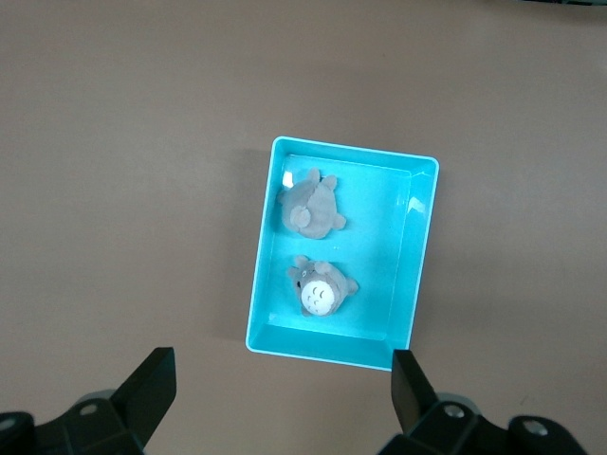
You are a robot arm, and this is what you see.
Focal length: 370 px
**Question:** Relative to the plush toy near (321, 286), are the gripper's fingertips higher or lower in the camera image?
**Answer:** lower

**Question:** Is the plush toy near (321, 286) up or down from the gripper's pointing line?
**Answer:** down

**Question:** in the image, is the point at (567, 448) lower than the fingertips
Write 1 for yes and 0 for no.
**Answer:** 1

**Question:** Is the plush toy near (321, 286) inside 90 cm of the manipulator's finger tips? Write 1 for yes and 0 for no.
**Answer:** 1

